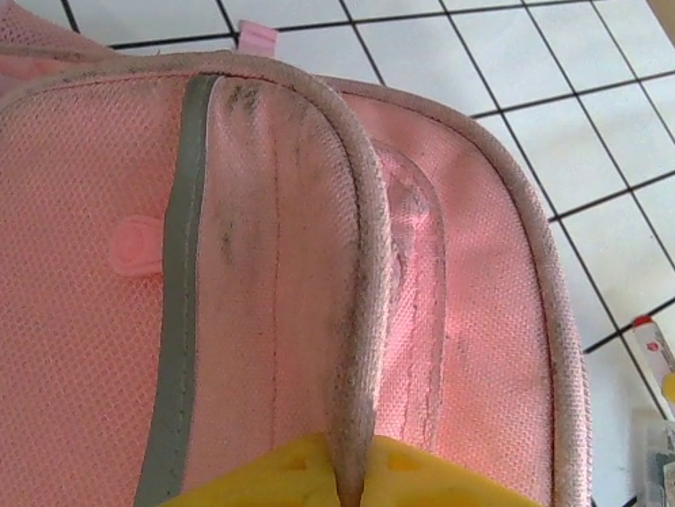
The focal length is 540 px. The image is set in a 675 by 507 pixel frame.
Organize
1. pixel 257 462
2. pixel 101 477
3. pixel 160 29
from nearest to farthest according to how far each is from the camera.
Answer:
pixel 257 462 < pixel 101 477 < pixel 160 29

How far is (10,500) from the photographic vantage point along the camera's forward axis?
0.146 metres

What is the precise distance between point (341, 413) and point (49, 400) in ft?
0.365

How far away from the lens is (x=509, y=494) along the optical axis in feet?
0.234

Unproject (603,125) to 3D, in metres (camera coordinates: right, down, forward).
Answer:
(0.245, -0.117, 0.500)

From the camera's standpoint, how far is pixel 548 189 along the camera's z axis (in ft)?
1.444

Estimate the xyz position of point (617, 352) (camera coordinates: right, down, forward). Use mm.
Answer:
(212, 75, 405)

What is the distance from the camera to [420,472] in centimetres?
7.6

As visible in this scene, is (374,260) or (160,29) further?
(160,29)

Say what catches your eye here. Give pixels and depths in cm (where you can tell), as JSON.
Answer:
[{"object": "bag", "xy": [238, 283]}, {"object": "packet", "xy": [674, 487], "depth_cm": 35.8}]

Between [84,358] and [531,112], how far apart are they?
1.391 ft

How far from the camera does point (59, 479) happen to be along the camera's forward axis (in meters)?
0.147

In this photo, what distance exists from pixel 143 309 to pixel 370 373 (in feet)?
0.320

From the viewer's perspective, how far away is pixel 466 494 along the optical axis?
0.232ft

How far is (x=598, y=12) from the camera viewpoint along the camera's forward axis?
0.566 metres

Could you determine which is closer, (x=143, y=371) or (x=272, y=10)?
(x=143, y=371)

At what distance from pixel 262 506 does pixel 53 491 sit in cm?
10.8

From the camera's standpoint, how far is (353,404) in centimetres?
8.2
